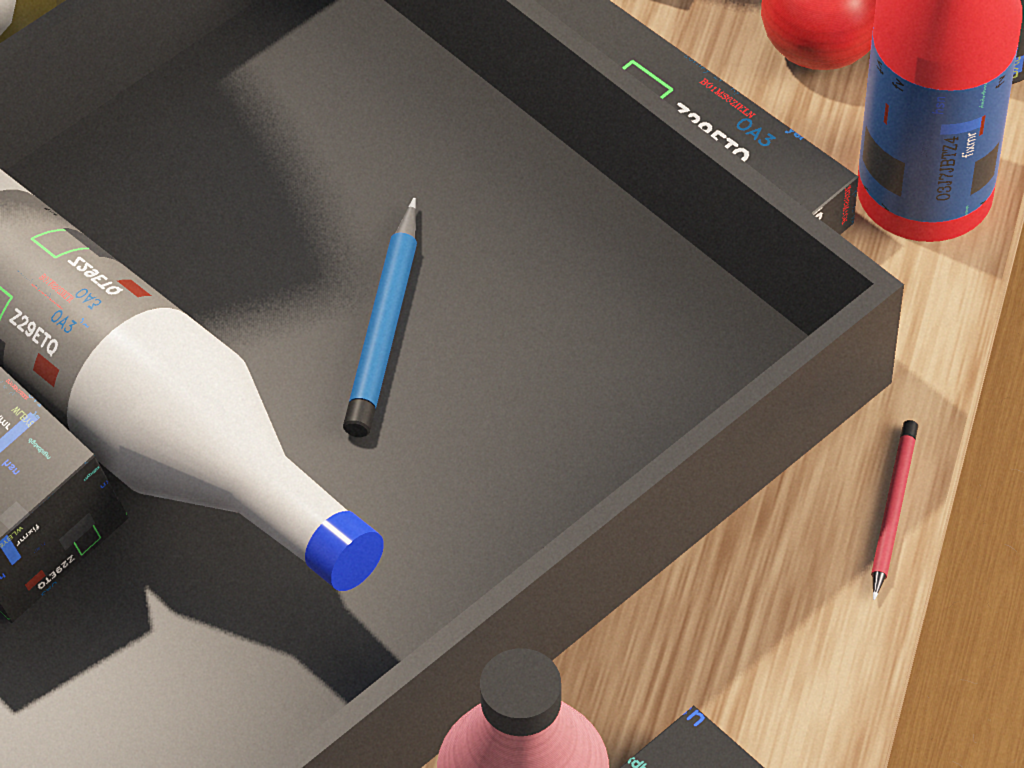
Q1. The pen @ (893, 505) to pixel (241, 30), how far?
(a) 0.2m
(b) 0.4m
A1. b

Q2. The marker @ (381, 327) and pixel (987, 655): which is further from the camera?
(a) pixel (987, 655)
(b) the marker @ (381, 327)
A2. a

Q3. Which has more distance from the camera: pixel (241, 30) or pixel (649, 466)?
(a) pixel (649, 466)
(b) pixel (241, 30)
A3. b

Q4. At what distance from the camera does the pen @ (893, 505) appear?
(a) 1.5m
(b) 0.9m
A4. a

Q5. depth of the bottle @ (155, 391)
(a) 1.4m
(b) 2.1m
A5. a

